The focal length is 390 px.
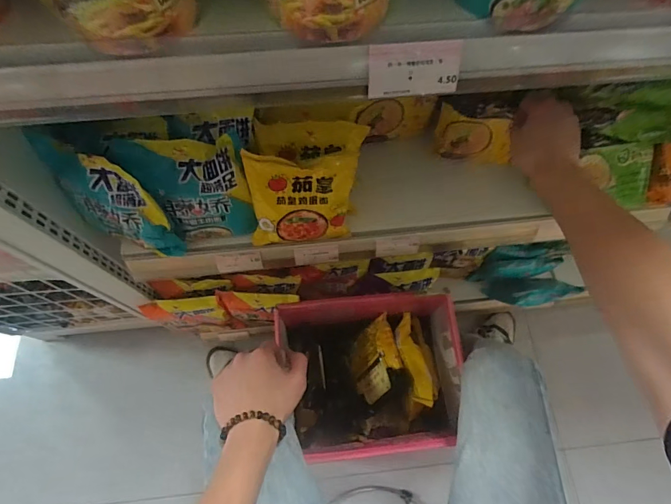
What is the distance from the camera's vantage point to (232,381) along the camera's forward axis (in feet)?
1.476

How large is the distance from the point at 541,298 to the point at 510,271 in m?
0.085

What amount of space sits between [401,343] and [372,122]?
37.7 cm

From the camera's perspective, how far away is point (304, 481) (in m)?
0.462

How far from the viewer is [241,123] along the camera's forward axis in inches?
19.23

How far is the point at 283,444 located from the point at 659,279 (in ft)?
1.330

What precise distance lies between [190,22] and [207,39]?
0.015 metres

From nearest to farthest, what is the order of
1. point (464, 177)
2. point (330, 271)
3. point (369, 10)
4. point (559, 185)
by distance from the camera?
point (369, 10)
point (559, 185)
point (464, 177)
point (330, 271)

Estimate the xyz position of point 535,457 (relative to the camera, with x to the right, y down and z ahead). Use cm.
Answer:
(23.3, 24.0, 45.0)

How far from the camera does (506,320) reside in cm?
105.1

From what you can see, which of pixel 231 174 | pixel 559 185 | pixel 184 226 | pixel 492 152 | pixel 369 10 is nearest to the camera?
pixel 369 10

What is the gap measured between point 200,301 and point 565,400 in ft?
3.169

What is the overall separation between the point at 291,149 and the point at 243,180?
3.06 inches

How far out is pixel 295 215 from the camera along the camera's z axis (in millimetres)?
525

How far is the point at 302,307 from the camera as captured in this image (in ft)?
2.205

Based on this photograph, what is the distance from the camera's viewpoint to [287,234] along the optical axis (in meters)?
0.546

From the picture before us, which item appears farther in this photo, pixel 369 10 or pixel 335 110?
pixel 335 110

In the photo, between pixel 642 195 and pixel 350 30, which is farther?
pixel 642 195

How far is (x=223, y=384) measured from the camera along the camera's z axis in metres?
0.457

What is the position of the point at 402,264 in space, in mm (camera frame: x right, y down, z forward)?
(143, 28, 828)

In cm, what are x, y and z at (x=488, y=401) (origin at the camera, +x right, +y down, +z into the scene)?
(19.4, 18.9, 49.0)

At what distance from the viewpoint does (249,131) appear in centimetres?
50.1

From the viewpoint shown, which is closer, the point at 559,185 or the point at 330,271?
the point at 559,185
